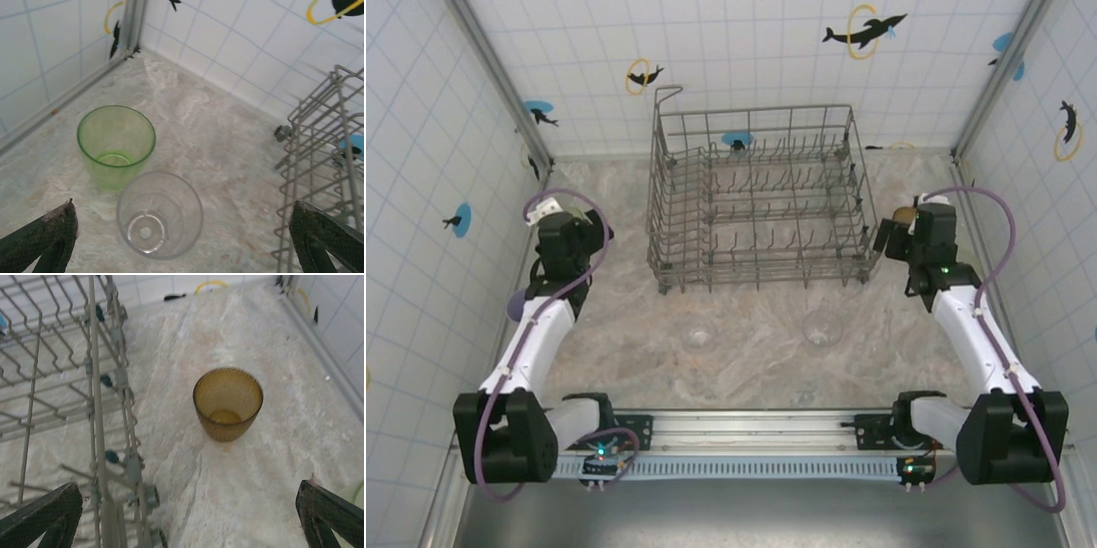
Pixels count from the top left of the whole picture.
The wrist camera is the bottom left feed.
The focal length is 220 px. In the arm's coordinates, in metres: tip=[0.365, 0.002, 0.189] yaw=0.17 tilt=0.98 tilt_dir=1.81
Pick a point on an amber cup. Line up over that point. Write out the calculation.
Amber cup: at (226, 404)
Going straight down, the gripper lands at: (204, 521)
Error right in the picture: about 0.038 m
Error up in the picture: about 0.144 m
Picture right, in the arm's axes = (cos(yaw), sin(yaw)) = (cos(0.17), sin(0.17)) = (0.986, 0.169)
Picture up, in the arm's axes = (-sin(yaw), cos(yaw)) = (-0.169, 0.986)
Move = error right * picture right + error up * picture up = 0.038 * (0.986, 0.169) + 0.144 * (-0.169, 0.986) = (0.013, 0.148) m
Target = tip + move = (0.365, 0.002) + (0.013, 0.148) = (0.378, 0.150) m
Distance to move = sqrt(0.013^2 + 0.148^2) = 0.149 m
Lined up before the move (within 0.02 m)? 0.149 >= 0.02, so no
